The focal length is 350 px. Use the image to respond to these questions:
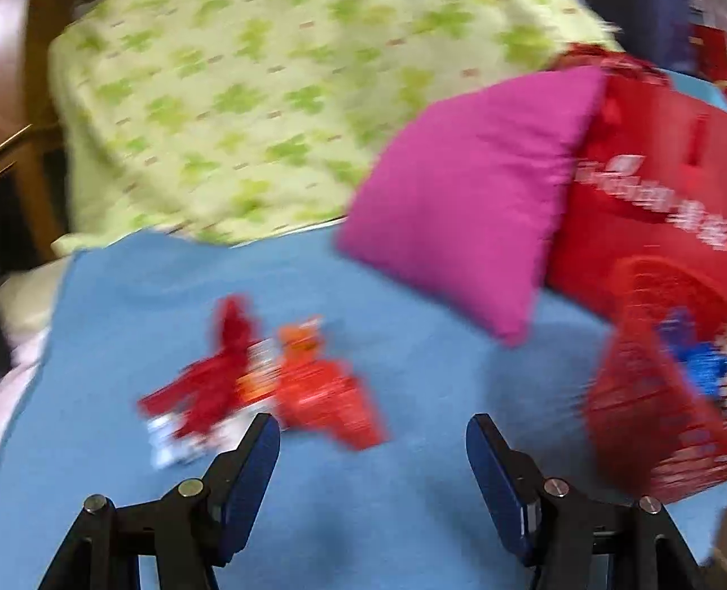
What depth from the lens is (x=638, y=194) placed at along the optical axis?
294mm

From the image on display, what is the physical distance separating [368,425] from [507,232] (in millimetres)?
237

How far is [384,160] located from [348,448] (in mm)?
404

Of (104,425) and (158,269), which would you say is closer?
(104,425)

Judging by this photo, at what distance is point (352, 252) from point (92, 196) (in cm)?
85.7

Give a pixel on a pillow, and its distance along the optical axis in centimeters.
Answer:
[462, 197], 35.7 centimeters

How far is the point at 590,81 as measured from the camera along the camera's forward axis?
0.293m

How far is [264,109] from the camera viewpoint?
2.698 ft

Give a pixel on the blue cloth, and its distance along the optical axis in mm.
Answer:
[371,564], 181 mm

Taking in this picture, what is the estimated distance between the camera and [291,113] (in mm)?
844

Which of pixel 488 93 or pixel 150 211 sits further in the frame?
pixel 150 211

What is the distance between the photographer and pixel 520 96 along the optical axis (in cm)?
34.4

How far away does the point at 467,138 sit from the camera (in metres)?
0.375

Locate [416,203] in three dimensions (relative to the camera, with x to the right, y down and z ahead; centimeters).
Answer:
(6.2, -11.0, 39.9)

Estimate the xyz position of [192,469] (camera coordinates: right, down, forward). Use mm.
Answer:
(-155, 151, 253)

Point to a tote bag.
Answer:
(670, 197)

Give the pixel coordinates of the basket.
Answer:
(653,449)

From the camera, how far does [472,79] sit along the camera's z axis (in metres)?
0.573

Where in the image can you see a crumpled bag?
(704, 367)

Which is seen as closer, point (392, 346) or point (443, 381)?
point (443, 381)

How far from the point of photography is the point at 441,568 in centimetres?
17.3

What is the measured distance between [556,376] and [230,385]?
0.320m

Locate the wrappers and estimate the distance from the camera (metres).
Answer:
(269, 388), 0.248 metres
